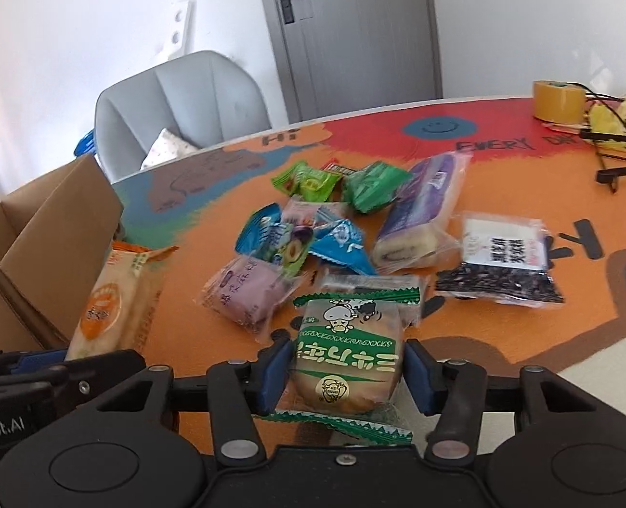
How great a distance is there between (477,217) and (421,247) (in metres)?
0.05

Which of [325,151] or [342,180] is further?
[325,151]

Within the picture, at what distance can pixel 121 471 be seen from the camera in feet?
0.15

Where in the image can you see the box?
(23, 241)

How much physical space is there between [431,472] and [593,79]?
101.8 cm

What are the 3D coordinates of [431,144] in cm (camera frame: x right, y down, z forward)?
(13.0, -12.3, 37.3)

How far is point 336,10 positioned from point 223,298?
5.972 ft

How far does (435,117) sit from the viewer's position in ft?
1.46

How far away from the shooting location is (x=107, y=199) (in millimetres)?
305

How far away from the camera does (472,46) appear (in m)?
1.27

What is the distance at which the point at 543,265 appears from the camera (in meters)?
0.16

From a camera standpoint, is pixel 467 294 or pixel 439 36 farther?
pixel 439 36

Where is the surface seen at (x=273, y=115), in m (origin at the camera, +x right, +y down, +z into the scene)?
(-0.222, -0.750, 1.843)

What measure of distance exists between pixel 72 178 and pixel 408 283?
0.28m

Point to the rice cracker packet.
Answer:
(114, 303)

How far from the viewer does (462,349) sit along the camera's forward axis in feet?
0.55

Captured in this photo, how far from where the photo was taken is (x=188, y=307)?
0.24 meters

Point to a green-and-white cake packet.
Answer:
[348,342]

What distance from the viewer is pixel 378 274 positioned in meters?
0.22

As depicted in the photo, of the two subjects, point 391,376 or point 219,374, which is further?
point 391,376
